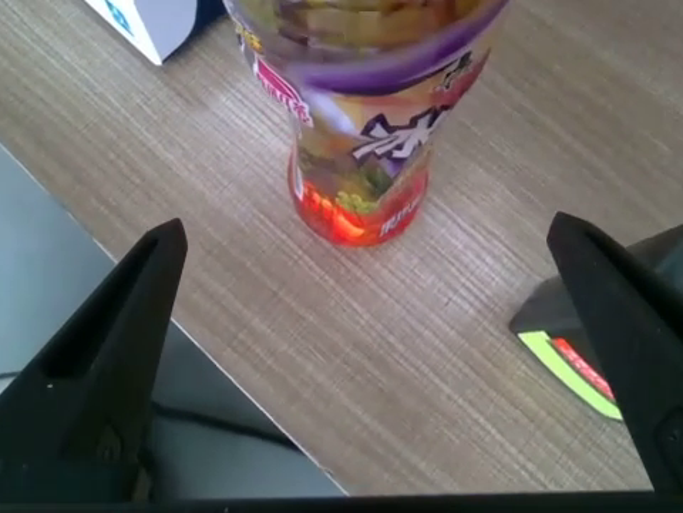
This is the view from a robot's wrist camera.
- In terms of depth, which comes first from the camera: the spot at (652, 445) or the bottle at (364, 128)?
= spot at (652, 445)
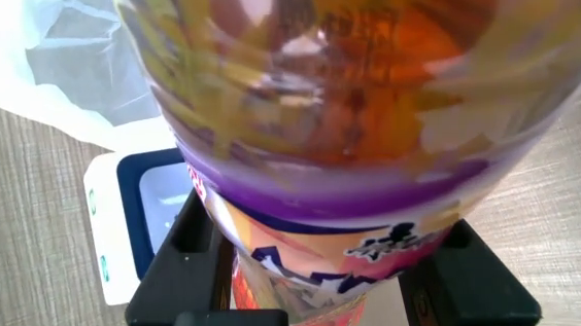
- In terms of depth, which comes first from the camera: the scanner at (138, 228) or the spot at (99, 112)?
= scanner at (138, 228)
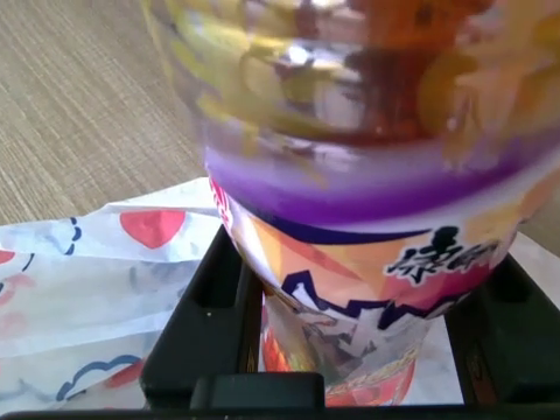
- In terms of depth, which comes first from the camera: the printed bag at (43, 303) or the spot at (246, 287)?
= spot at (246, 287)
